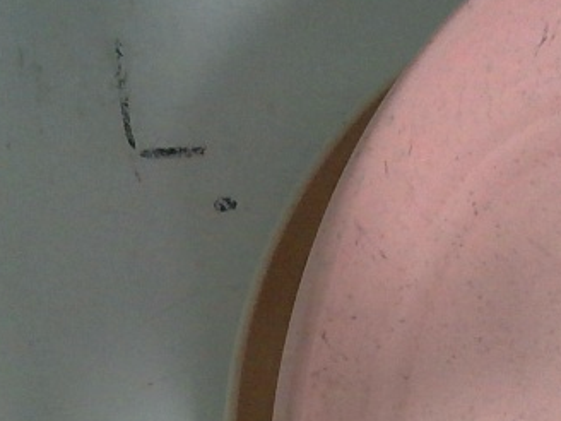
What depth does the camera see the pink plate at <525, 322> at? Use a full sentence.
The pink plate at <525, 322> is at a depth of 14.5 cm.
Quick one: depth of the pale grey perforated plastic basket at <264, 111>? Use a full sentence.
There isn't a pale grey perforated plastic basket in this view.
